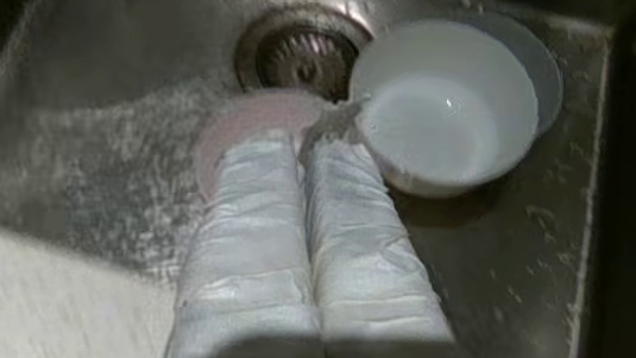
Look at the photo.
Work out how far pixel (x=510, y=262) is from the camera's viewpoint.
0.543 m
Depth of pixel (x=427, y=37) from the viewer?
0.525 m
please estimate depth for pixel (x=25, y=344)
0.270 m
What's the depth to pixel (x=629, y=5)?
0.601 m
Distance between pixel (x=629, y=5) and pixel (x=77, y=188) please
0.424 m
